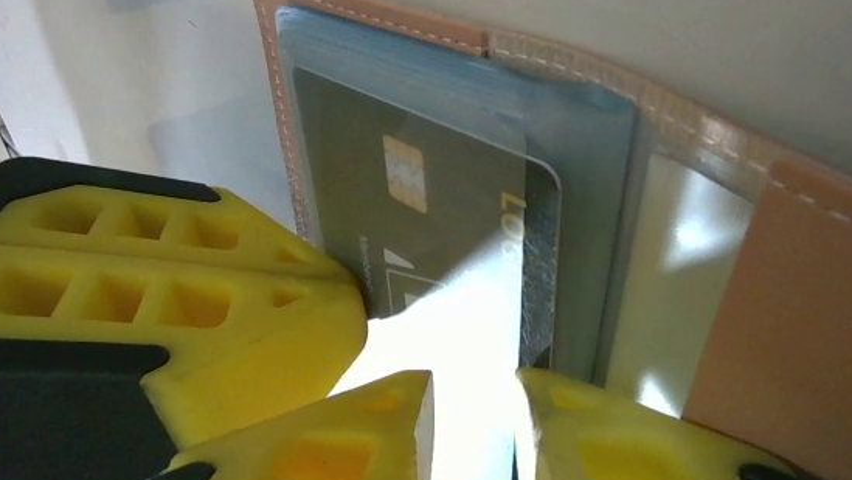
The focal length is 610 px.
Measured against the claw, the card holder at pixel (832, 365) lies right.
